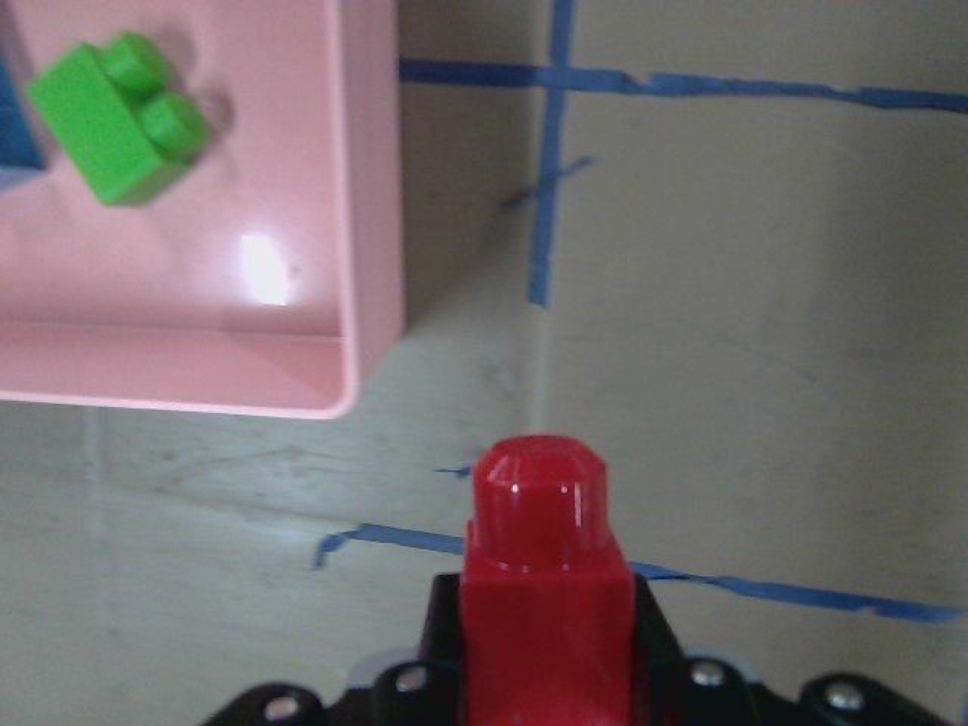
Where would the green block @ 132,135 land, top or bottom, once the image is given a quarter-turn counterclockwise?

bottom

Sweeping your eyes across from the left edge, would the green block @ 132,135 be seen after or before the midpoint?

before

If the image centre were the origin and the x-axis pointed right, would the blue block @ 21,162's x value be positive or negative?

negative

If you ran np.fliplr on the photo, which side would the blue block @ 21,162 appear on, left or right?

right

